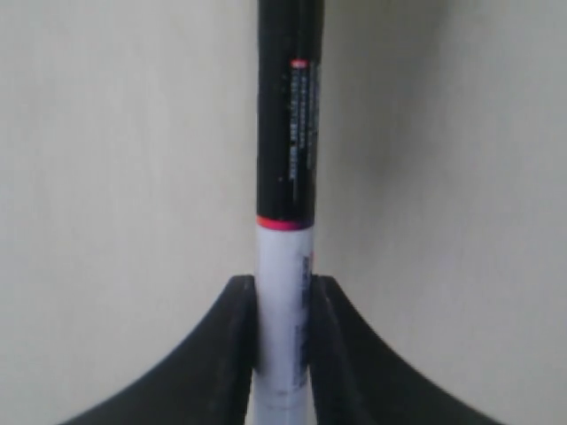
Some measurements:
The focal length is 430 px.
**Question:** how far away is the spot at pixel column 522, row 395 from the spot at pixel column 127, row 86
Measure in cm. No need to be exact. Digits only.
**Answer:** 17

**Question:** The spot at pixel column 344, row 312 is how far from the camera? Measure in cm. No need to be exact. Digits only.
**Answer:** 10

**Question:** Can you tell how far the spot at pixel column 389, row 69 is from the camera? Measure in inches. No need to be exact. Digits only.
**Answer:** 5

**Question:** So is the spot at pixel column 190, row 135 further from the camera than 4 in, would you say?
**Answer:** Yes.

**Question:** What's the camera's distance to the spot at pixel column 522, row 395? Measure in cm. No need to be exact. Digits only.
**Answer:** 14

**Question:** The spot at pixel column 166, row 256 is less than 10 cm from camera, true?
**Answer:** No.

